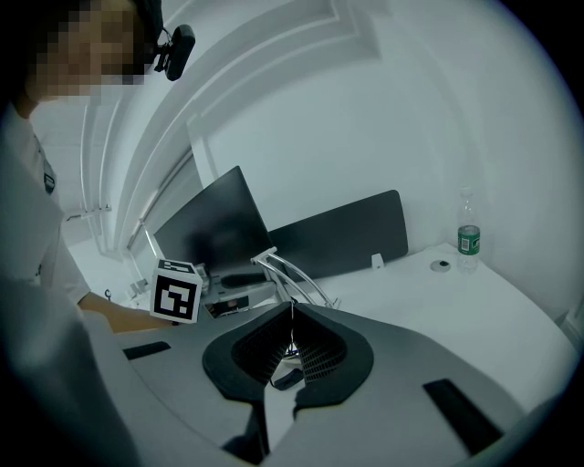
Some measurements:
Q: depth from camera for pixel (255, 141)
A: About 49 cm
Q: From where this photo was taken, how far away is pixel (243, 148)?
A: About 51 cm
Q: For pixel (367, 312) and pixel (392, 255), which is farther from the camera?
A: Pixel (392, 255)
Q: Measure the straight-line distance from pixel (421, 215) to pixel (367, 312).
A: About 40 cm
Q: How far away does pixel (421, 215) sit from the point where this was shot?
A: About 40 cm
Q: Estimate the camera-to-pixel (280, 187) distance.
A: About 51 cm
